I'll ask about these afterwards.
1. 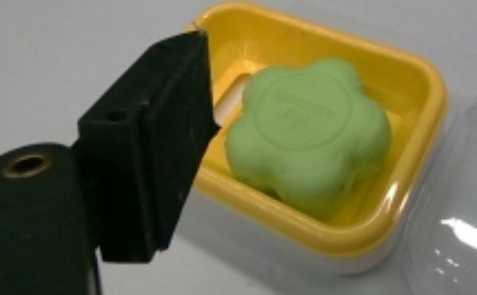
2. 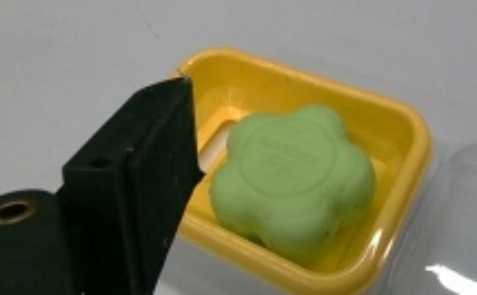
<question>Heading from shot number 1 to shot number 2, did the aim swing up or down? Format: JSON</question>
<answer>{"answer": "up"}</answer>
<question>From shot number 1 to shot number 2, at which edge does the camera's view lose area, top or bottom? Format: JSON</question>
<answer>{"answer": "bottom"}</answer>
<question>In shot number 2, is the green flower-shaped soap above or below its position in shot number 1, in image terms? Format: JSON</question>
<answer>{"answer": "below"}</answer>
